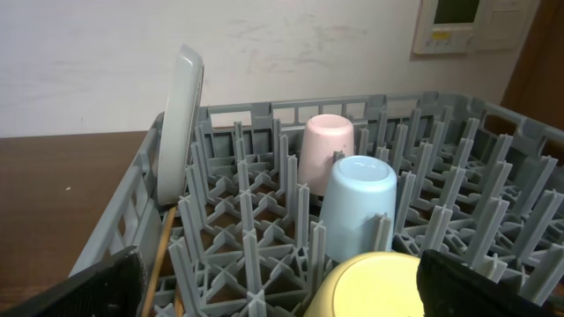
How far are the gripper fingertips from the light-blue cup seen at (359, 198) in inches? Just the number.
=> 6.1
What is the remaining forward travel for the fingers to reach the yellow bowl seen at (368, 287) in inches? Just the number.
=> 2.1
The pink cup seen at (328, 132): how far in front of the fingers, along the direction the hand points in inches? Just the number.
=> 9.4
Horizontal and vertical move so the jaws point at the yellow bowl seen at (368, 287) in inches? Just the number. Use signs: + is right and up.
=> [+2.1, -2.8]
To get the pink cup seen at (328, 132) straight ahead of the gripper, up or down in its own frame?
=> down
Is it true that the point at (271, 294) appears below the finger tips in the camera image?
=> yes
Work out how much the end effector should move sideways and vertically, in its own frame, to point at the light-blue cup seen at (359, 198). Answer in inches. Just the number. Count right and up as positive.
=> [+2.6, -2.3]
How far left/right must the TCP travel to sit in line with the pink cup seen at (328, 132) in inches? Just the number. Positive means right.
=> +2.1
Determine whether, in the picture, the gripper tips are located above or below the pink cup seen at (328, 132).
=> below
